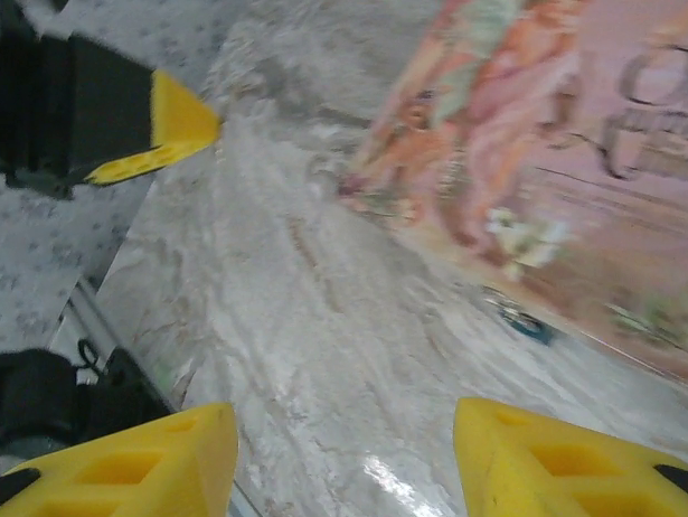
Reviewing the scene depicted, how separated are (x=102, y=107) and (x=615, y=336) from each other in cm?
22.6

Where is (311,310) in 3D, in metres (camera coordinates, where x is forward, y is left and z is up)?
(0.369, 0.027, -0.044)

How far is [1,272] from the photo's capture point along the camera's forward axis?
1.985 ft

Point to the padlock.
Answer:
(524, 320)

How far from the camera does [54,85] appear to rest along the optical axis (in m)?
0.182

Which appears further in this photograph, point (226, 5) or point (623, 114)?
point (226, 5)

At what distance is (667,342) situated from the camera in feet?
0.496

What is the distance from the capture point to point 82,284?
665 millimetres

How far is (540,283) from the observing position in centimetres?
18.3

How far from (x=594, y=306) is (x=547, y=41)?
134 millimetres

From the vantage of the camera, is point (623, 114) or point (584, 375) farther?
point (584, 375)

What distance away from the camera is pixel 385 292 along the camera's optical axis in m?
0.330

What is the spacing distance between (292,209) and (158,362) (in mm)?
231

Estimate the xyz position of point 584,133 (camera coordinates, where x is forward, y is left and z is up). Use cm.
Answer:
(19.1, -10.6, 5.5)

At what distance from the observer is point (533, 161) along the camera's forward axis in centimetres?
20.2

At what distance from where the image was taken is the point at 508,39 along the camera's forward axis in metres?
0.228

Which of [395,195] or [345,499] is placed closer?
[395,195]

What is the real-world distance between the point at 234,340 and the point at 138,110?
266 millimetres
